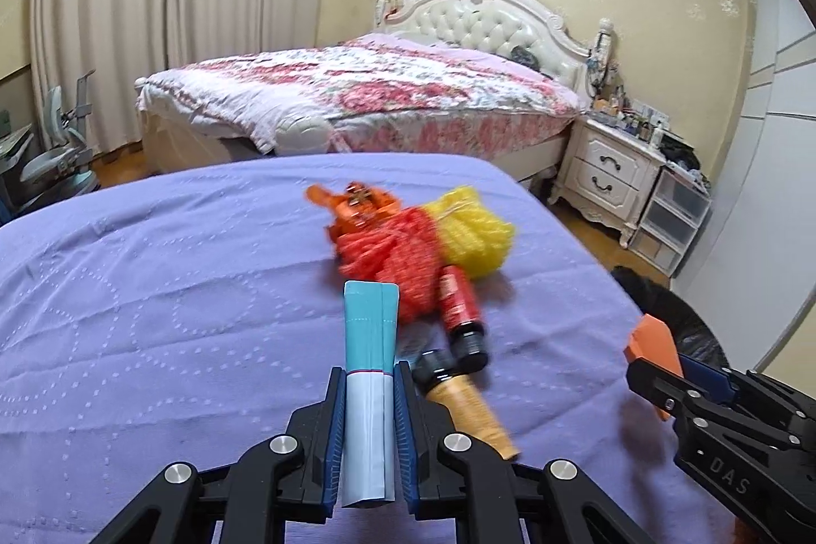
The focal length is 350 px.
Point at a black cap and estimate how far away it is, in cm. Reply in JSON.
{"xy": [469, 349], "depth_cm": 17.8}
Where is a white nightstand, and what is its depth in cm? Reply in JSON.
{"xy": [607, 173], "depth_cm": 141.0}
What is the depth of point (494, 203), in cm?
33.1
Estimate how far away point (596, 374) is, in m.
0.184
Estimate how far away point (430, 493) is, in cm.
6.6
